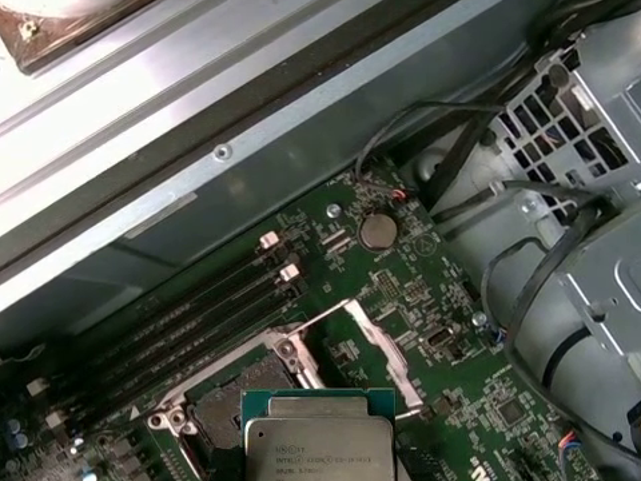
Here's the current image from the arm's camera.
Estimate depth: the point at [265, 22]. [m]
0.335 m.
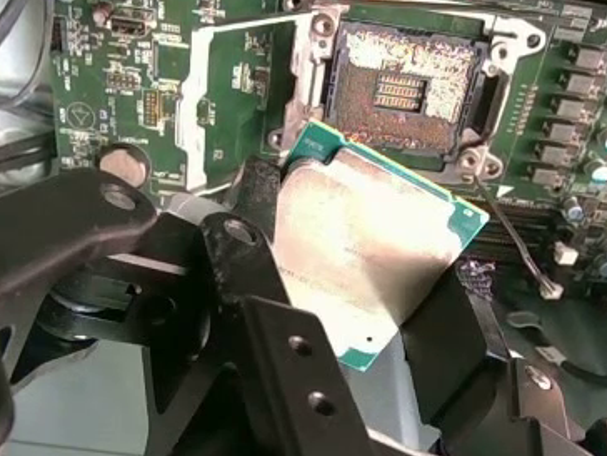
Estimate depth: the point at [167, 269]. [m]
0.110 m.
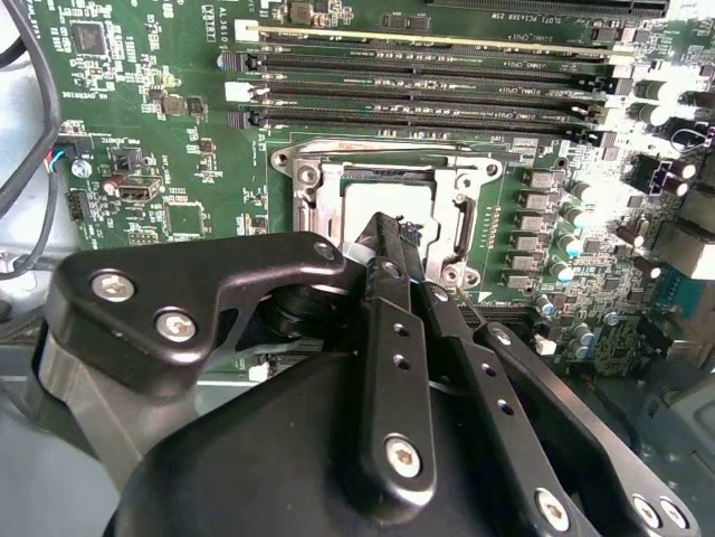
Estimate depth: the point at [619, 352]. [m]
0.250 m.
